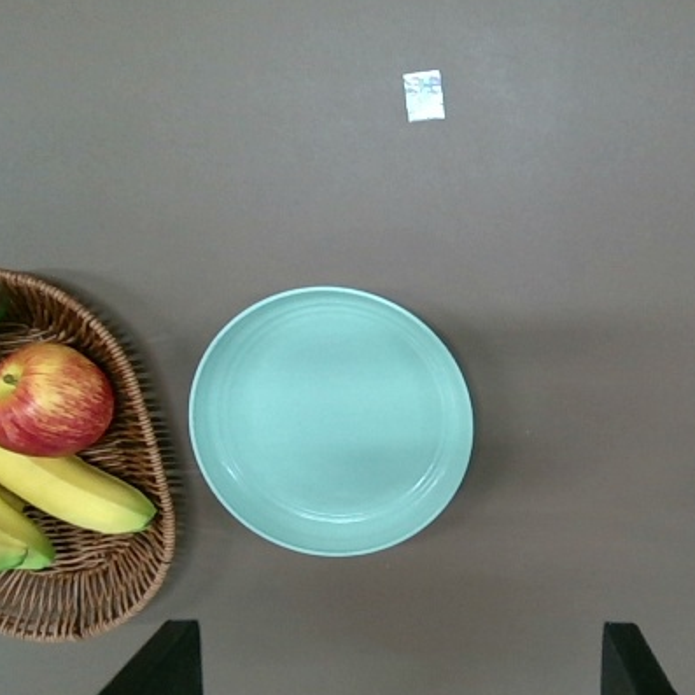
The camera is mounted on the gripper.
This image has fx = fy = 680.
[request] If a hook dragged the apple seen at (44, 398) horizontally until it lined up with the picture's centre, would it move left or right?
A) left
B) right
[reply] B) right
[request] Suppose a fan blew on the wicker basket seen at (100, 557) from the side that faces the centre of the picture. Which way would it get pushed, left or right?
A) left
B) right
[reply] A) left
[request] If the camera pans steadily, which direction, left or right, keeps the apple seen at (44, 398) in view the longest?
A) right
B) left
[reply] B) left
